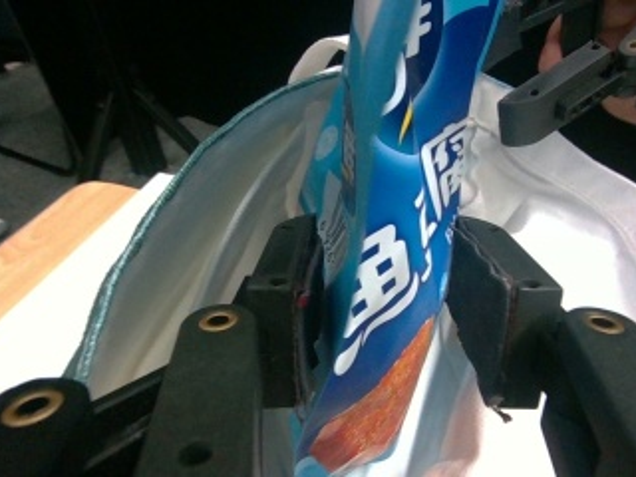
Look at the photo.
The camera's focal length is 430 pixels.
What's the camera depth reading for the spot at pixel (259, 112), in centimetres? 13.2
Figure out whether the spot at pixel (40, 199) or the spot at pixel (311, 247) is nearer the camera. spot at pixel (311, 247)
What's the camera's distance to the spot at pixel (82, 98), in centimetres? 122.5
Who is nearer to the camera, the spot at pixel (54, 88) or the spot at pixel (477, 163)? spot at pixel (477, 163)
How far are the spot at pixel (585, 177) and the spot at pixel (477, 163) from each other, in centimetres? 5.7
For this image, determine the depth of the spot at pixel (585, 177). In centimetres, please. 22.3
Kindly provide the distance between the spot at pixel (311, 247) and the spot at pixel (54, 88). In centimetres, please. 133.7
